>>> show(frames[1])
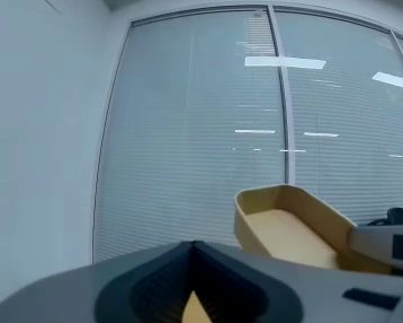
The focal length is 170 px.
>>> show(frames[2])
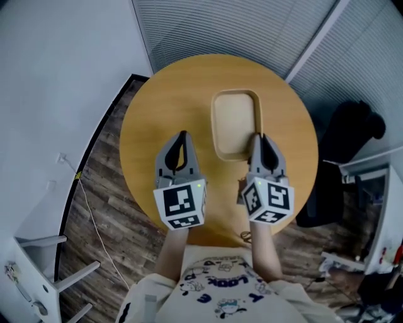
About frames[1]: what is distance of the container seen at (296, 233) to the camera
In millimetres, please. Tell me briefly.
Along the camera's viewing axis, the container seen at (296, 233) is 179mm out.

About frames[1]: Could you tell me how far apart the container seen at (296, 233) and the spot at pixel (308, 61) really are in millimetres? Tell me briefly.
The distance of the container seen at (296, 233) from the spot at pixel (308, 61) is about 965mm.

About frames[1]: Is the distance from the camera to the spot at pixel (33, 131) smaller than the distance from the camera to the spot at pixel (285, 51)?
Yep

